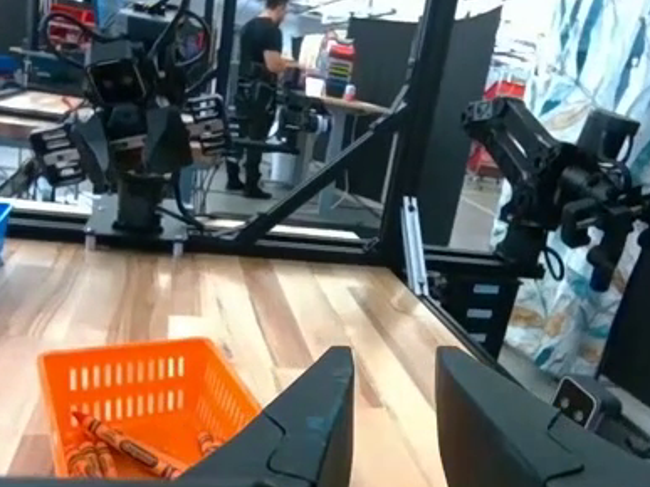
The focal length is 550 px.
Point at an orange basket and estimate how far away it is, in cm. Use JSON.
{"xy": [162, 387], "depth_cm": 38.6}
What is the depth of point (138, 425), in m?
0.378
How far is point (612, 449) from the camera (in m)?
0.065
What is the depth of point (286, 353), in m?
0.522
